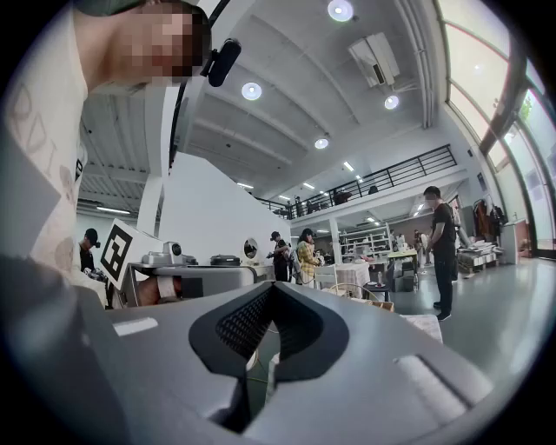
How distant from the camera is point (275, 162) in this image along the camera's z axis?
649.2cm

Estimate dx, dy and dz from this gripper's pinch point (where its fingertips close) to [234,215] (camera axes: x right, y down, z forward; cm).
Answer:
(-112.8, -11.3, 335.1)

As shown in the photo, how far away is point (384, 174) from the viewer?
378.5cm

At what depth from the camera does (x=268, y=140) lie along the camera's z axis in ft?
17.200

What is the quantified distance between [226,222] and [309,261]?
2232mm

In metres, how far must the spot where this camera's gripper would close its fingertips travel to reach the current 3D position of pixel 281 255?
2.934

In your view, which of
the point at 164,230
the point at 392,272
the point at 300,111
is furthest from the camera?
the point at 300,111

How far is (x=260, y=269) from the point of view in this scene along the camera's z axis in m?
3.162

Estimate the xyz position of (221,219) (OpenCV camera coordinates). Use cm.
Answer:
(-139.0, 3.2, 317.4)

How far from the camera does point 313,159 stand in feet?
20.021

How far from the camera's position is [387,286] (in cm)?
140.4

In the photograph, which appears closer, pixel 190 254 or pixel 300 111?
pixel 190 254

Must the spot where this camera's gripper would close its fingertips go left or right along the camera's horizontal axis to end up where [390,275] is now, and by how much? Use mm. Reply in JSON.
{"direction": "right", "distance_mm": 1558}

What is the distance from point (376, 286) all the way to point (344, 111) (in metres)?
5.545

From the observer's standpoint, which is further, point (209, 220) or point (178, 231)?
point (209, 220)

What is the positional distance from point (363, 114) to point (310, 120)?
2.053 metres

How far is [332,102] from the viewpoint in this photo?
350.1cm

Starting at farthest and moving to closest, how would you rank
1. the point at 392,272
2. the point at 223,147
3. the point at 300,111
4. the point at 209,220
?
the point at 223,147
the point at 300,111
the point at 209,220
the point at 392,272

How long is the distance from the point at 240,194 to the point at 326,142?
351.4 centimetres

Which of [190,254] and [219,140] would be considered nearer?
[190,254]

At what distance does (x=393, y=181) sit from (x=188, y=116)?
267.67 inches

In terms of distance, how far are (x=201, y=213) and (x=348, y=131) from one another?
248.78 inches

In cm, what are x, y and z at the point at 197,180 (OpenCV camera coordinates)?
(-198.5, -94.9, 293.0)

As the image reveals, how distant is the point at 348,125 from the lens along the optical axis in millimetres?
4337

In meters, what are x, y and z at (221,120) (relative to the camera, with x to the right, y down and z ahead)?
(-2.041, -3.643, 4.003)

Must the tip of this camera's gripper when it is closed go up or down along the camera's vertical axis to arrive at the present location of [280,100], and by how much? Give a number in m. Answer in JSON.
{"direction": "up", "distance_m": 4.060}

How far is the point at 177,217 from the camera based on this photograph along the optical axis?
96.36 inches
